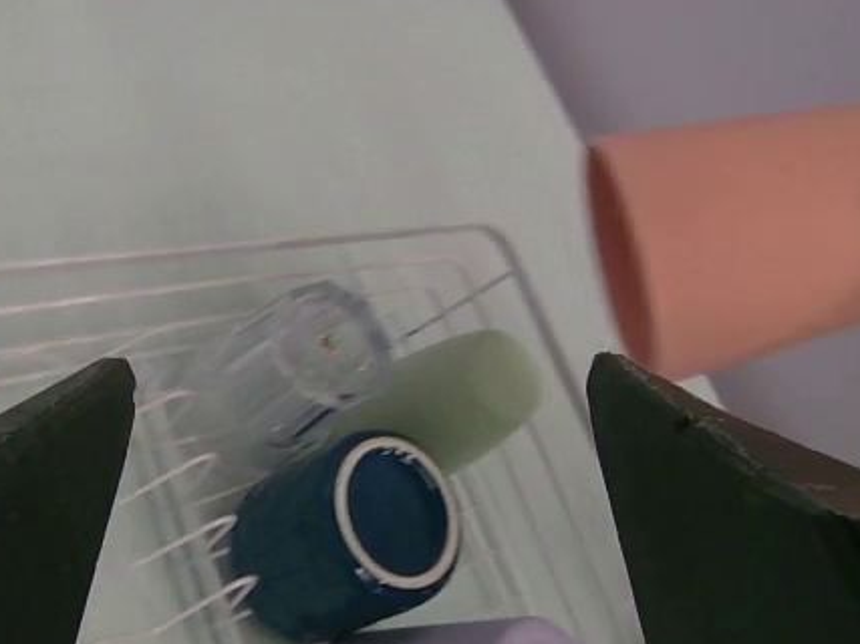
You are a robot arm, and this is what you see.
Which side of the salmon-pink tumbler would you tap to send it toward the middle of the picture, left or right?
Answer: right
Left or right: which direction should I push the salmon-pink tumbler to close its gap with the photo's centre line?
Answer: left
